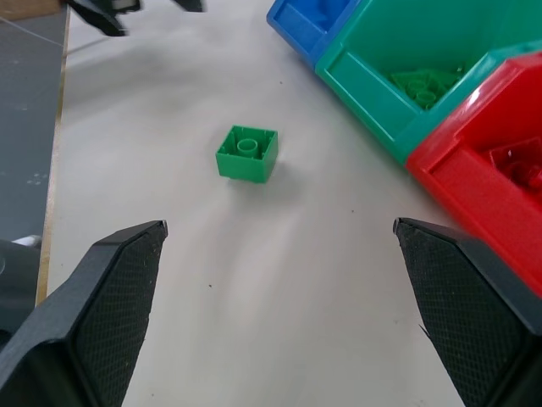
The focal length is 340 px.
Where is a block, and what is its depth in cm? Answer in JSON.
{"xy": [246, 153], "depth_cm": 21.3}
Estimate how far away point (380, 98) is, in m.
0.213
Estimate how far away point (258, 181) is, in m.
0.218
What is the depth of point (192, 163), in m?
0.247
